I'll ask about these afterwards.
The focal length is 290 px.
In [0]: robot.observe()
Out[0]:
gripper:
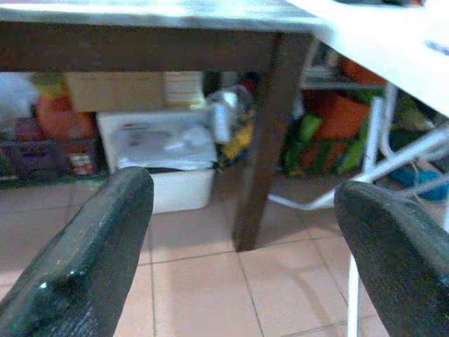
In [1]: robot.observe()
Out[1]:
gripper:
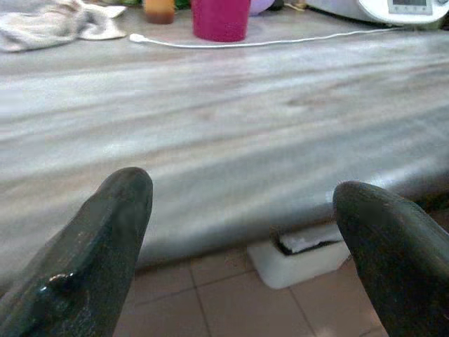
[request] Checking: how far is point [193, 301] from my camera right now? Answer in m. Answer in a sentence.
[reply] It's 0.852 m away.
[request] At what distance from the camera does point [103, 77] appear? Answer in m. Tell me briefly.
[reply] About 0.283 m from the camera.
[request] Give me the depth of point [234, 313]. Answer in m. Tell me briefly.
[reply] 0.841 m, roughly.
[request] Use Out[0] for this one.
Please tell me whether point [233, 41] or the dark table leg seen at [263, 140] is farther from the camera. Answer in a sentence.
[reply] The dark table leg seen at [263, 140] sits farther back.
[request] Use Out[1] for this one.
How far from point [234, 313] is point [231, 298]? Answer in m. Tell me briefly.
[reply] Roughly 0.040 m.
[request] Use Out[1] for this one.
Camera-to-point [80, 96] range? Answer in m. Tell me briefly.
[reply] About 0.251 m from the camera.
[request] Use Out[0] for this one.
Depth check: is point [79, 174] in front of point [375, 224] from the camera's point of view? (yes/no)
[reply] no
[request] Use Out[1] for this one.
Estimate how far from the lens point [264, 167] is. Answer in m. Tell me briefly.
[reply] Looks like 0.194 m.
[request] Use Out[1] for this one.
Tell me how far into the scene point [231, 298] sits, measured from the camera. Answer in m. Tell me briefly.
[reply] 0.865 m or so.
